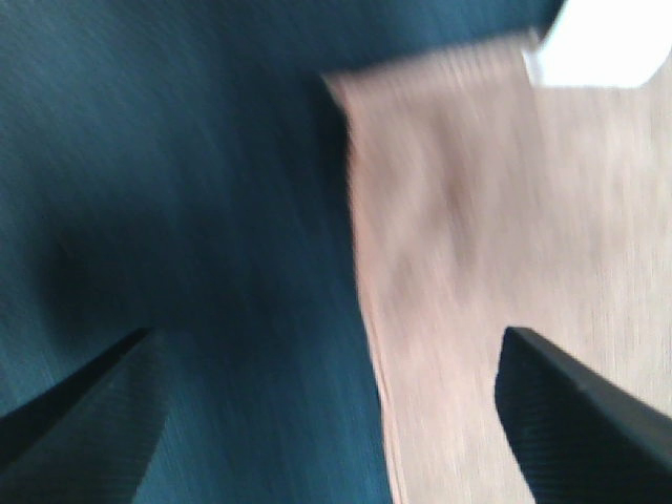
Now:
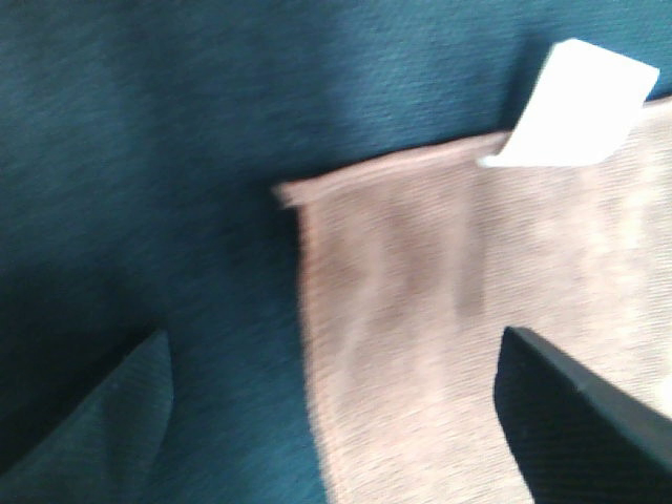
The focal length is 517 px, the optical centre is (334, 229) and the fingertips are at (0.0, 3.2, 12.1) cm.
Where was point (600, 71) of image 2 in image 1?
out of view
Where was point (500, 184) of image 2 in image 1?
[541, 96]
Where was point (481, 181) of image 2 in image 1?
[522, 89]
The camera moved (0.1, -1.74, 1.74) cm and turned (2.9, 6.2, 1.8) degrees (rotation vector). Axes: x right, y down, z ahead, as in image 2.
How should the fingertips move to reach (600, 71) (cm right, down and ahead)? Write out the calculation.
In image 1: out of view, so can't triangulate
Estimated depth ≈ 11.7 cm
Right of the camera = (x - centre x) · depth / focal length = (600 - 334) · 11.7 / 517 = 6.0 cm
Down from the camera = (y - centre y) · depth / focal length = (71 - 229) · 11.7 / 517 = -3.6 cm
From the fingertips = (right, down, depth) - fingertips = (6.0, -3.6, 11.7) - (0.0, 3.2, 12.1) = (6.0, -6.8, -0.4) cm
Would closing now pinch that exact spot? no
